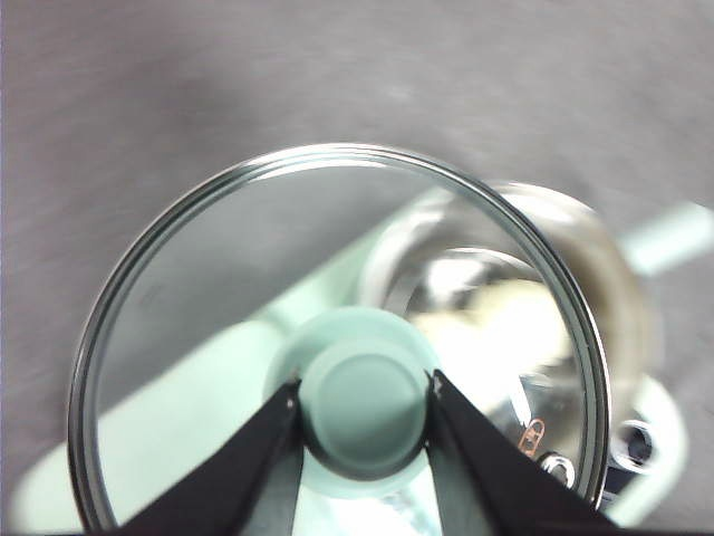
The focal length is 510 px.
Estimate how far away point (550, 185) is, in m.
0.44
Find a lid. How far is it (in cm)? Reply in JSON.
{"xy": [320, 265], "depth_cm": 39.6}
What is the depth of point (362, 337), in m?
0.11
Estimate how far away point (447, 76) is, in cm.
45.3
